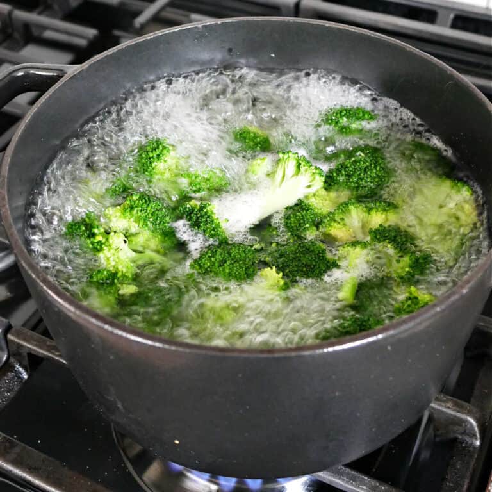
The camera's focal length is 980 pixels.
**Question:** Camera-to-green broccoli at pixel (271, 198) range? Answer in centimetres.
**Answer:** 50 centimeters

